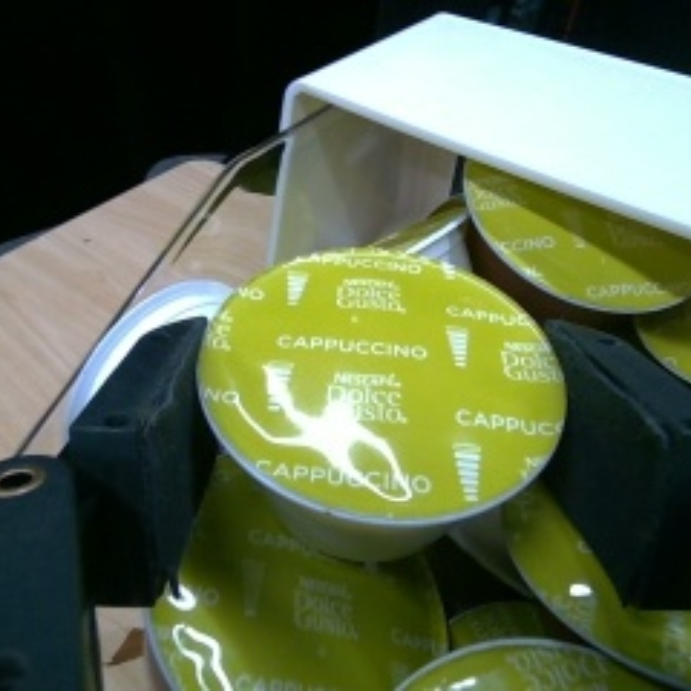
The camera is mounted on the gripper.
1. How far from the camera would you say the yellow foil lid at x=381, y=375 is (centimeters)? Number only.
7.7
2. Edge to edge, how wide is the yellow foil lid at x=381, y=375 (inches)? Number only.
1.8
